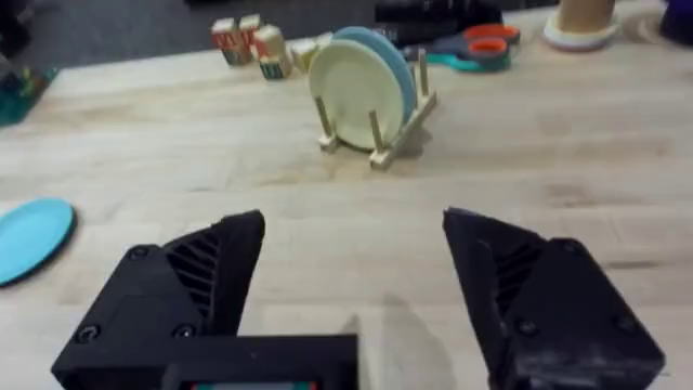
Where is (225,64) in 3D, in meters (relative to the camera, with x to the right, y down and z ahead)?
(-0.199, -0.198, 0.627)

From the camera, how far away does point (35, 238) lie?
43.5 centimetres

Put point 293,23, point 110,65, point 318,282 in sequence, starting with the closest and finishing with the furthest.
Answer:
point 318,282 < point 110,65 < point 293,23

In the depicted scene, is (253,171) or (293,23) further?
(293,23)

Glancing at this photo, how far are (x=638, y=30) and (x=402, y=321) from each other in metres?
0.476

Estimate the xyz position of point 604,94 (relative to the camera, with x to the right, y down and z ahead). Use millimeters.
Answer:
(275, -102, 428)

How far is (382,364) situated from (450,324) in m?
0.059

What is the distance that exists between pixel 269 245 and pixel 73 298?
19.4 centimetres

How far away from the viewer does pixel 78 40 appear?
3.254 meters

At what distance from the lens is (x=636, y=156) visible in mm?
367

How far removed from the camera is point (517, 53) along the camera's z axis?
0.507 meters

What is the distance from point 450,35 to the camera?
0.538 meters

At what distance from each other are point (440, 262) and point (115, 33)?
3753 mm

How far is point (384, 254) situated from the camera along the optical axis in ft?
1.136

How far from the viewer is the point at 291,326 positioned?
319 millimetres

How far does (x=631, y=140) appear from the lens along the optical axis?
1.248 ft

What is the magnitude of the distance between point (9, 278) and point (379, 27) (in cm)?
52.3

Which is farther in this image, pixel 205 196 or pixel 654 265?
pixel 205 196

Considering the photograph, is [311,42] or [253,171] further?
[311,42]

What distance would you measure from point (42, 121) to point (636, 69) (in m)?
0.814

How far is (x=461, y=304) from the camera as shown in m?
0.305

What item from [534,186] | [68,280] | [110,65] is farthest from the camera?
[110,65]

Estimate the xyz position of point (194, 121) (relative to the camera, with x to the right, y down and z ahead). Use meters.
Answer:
(-0.212, -0.091, 0.534)
